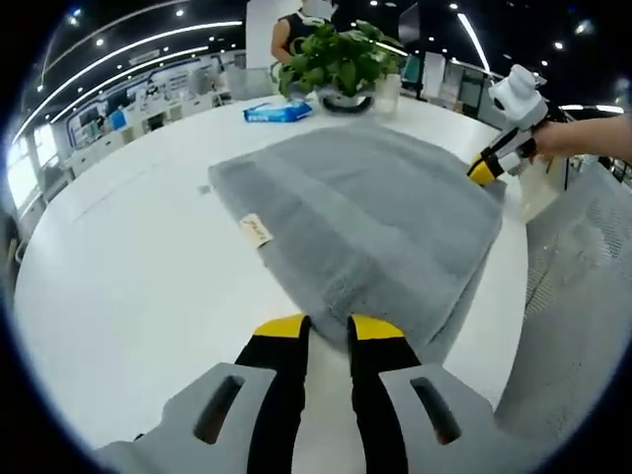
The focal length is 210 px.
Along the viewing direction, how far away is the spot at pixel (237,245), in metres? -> Approximately 0.169 metres.
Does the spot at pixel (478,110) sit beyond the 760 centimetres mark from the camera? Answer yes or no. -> no
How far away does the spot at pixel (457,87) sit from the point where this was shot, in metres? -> Roughly 3.610 metres.
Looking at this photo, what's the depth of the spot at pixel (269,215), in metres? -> Depth: 0.190 metres.
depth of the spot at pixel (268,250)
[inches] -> The spot at pixel (268,250) sits about 6.4 inches away.
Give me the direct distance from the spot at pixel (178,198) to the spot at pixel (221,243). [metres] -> Roughly 0.124 metres.
